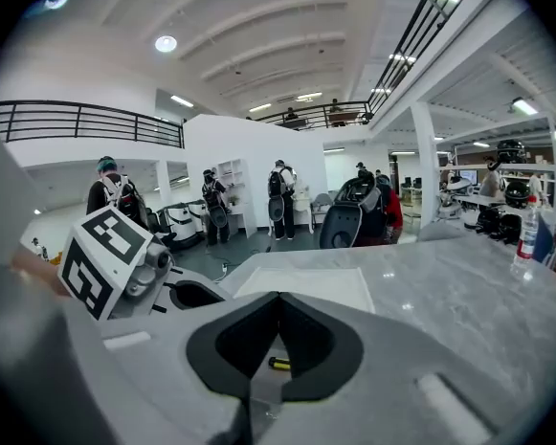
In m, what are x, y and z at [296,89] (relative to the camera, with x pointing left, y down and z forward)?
(-0.820, -6.268, 5.340)

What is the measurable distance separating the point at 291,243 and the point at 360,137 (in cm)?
387.5

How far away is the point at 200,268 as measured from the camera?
7.053ft

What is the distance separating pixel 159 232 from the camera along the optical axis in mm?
2624

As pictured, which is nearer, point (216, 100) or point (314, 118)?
point (314, 118)

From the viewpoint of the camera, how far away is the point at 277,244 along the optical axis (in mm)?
2698

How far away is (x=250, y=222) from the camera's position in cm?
350.5

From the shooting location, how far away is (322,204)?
2990 mm

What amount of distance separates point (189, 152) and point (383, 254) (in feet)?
16.36

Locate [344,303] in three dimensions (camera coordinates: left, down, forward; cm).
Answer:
(-10.8, 13.4, 20.6)

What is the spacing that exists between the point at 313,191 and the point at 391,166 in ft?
15.26

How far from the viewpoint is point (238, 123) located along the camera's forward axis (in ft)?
10.34

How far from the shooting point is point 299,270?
0.33 m

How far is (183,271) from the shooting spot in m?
0.17

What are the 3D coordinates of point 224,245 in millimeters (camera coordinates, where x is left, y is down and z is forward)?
(1175, 503, 3046)

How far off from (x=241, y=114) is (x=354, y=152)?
5961 millimetres

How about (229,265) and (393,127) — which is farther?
(393,127)

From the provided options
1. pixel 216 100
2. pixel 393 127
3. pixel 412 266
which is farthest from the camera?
pixel 216 100

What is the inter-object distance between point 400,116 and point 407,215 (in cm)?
230.9

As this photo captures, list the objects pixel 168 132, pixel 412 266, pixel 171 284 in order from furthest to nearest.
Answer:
pixel 168 132 → pixel 412 266 → pixel 171 284

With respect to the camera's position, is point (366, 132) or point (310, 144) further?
point (366, 132)

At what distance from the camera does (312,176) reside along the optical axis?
10.246 feet

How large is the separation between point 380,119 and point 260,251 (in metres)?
4.39
